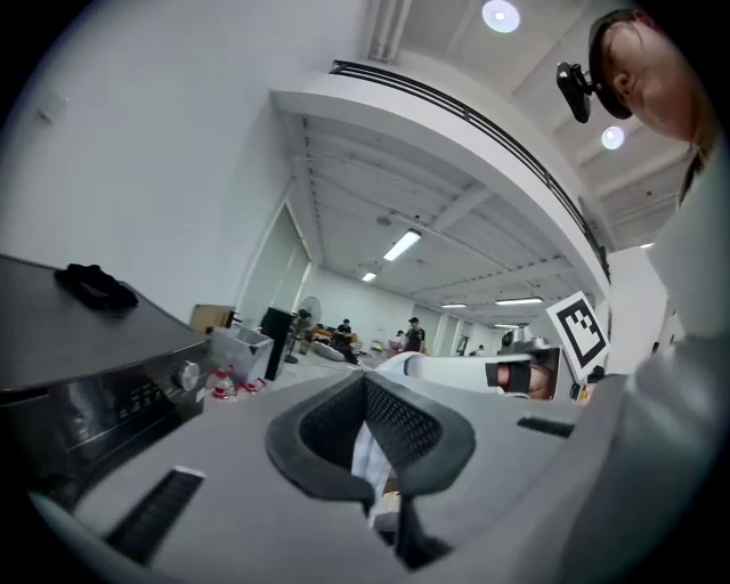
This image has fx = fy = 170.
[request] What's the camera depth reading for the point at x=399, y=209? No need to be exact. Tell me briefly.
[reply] It's roughly 2.3 m from the lens.
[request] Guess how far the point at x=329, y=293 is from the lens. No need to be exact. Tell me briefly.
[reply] I'd say 5.7 m.
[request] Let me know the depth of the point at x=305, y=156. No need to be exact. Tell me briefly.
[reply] 1.7 m or so.
